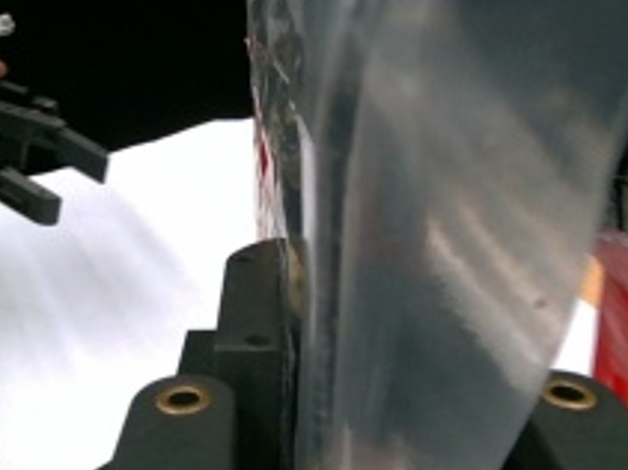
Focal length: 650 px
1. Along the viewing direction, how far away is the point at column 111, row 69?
1185 millimetres.
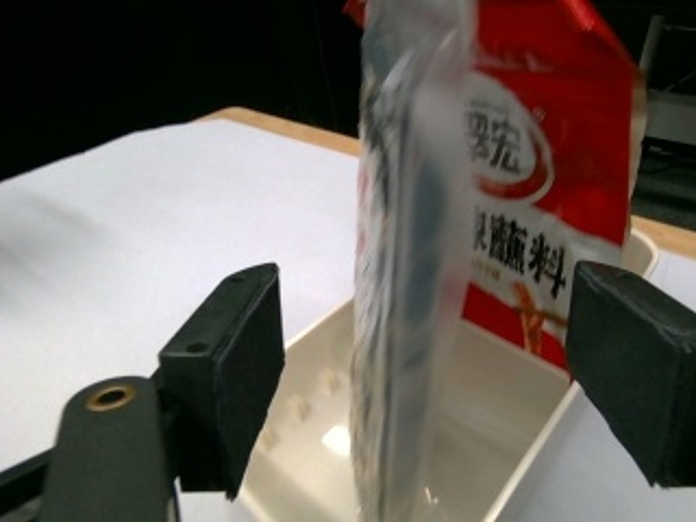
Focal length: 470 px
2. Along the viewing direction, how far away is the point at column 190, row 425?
69 millimetres.
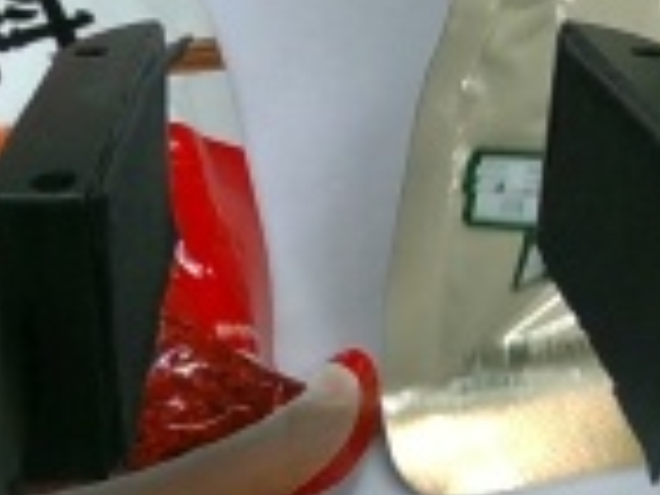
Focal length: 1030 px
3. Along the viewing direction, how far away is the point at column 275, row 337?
157 millimetres.
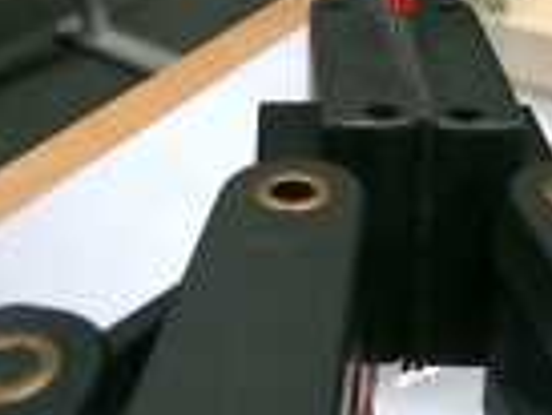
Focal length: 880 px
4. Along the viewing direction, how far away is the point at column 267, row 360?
60 millimetres.
